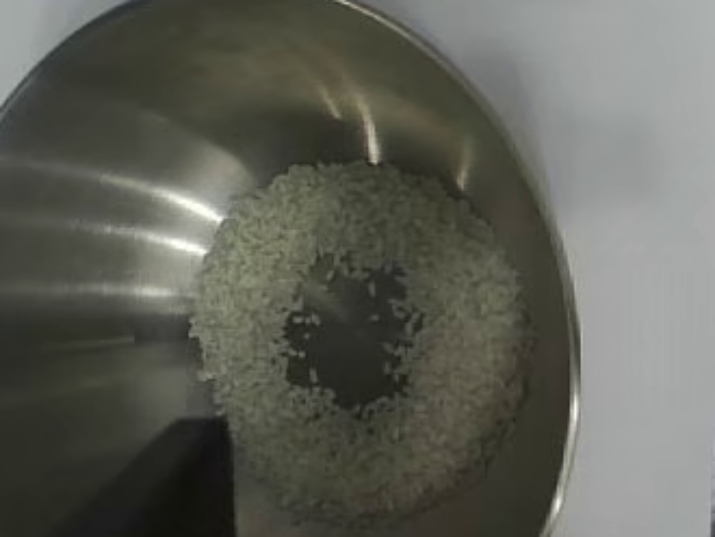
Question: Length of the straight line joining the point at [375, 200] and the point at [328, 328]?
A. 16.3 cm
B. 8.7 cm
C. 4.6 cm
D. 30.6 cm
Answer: C

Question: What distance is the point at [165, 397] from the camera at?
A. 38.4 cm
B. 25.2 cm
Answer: A

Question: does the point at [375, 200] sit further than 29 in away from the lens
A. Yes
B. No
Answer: B

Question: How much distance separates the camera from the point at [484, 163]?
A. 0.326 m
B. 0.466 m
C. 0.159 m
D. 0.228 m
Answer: A

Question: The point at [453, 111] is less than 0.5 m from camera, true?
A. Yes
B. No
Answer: A

